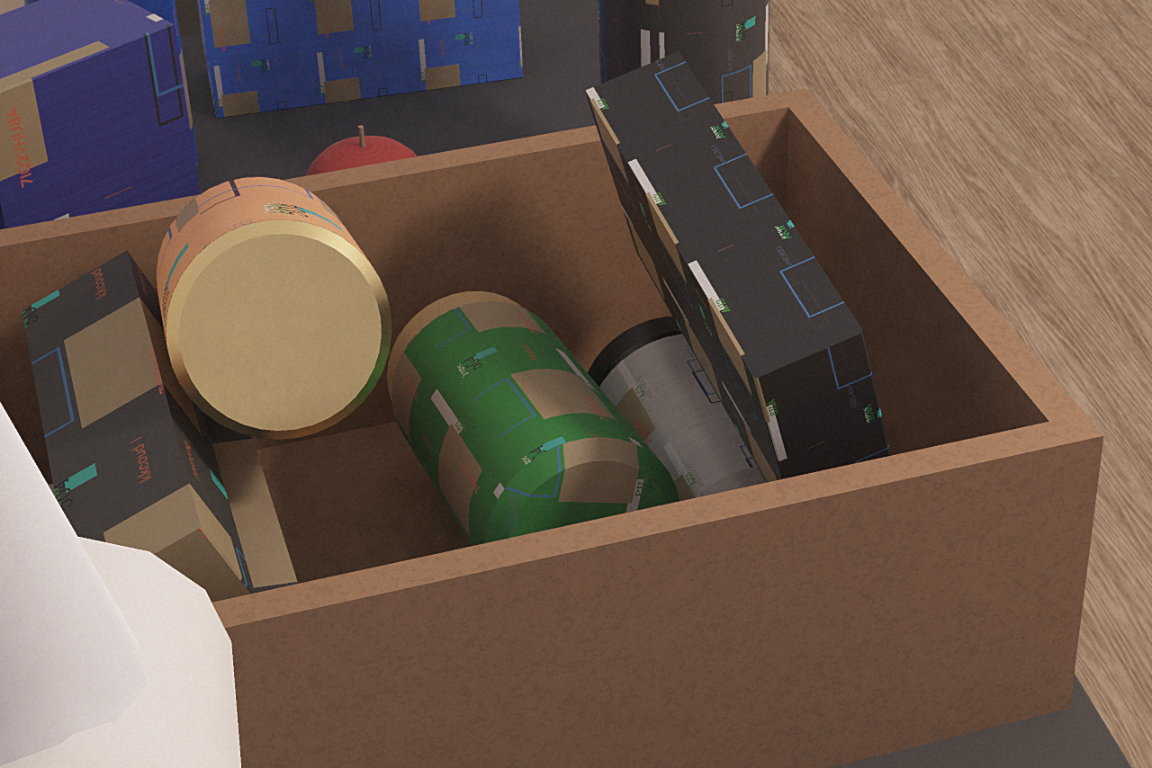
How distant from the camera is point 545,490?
75.6cm

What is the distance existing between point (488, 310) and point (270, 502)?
13.5cm

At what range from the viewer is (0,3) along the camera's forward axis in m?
2.698

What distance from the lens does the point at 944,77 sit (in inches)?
111.06

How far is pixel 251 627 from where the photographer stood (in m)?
0.662

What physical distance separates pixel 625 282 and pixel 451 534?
0.137 meters

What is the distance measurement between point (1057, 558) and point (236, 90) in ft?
1.922

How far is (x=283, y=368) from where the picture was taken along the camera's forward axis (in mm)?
733

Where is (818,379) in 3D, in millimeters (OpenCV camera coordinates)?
(78, -2, 714)

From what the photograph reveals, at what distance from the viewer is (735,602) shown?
0.715m

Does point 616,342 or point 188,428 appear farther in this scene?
point 616,342

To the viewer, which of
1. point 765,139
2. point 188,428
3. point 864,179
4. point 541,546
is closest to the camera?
point 541,546

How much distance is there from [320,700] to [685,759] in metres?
0.134

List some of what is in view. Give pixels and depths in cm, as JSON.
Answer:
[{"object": "box", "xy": [738, 276], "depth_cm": 73.7}]

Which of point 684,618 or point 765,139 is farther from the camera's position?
point 765,139

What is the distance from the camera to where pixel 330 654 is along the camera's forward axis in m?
0.677

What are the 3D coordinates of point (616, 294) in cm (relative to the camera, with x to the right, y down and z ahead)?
(1.7, -3.8, 94.1)

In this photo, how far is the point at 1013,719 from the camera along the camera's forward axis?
78.5 centimetres
